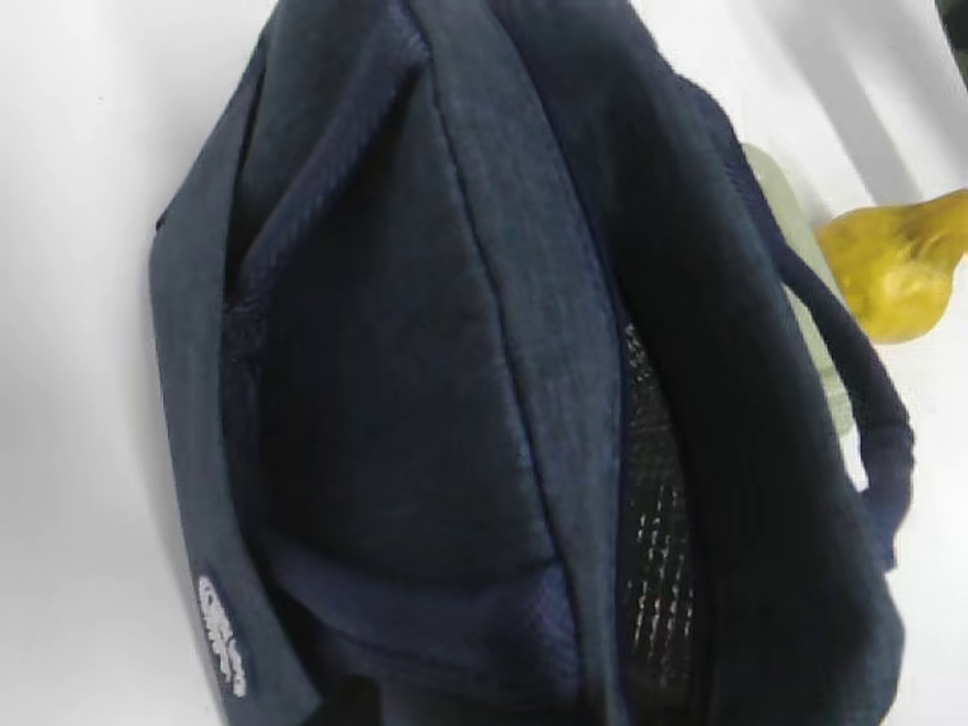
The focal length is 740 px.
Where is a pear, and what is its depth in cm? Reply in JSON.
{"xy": [899, 274], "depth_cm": 35.5}
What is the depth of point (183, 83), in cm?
34.6
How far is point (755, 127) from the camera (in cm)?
45.6
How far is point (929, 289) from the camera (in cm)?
35.7
